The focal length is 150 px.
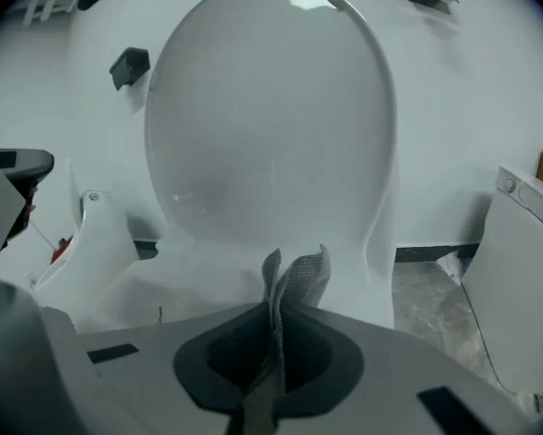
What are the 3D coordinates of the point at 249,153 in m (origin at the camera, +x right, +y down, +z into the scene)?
(-0.028, -0.081, 0.185)

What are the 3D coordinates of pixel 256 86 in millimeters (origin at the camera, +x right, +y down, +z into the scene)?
(-18, -156, 152)

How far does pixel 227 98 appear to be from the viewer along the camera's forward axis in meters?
0.167

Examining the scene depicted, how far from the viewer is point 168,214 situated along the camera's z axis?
0.251 metres

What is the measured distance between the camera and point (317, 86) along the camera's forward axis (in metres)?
0.132

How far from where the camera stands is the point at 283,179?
0.599ft

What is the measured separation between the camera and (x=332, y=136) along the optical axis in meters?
0.147

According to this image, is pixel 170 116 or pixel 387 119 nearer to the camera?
pixel 387 119

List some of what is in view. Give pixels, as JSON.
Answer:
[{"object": "grey cloth", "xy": [294, 279]}]

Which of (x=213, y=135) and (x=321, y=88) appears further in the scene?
(x=213, y=135)

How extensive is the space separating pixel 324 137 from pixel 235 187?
0.128 m

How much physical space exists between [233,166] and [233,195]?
0.041m

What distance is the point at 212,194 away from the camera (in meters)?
0.221

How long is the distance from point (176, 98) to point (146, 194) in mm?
865

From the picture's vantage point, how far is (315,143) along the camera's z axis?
6.11 inches

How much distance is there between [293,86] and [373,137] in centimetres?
10.2

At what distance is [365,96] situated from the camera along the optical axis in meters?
0.118
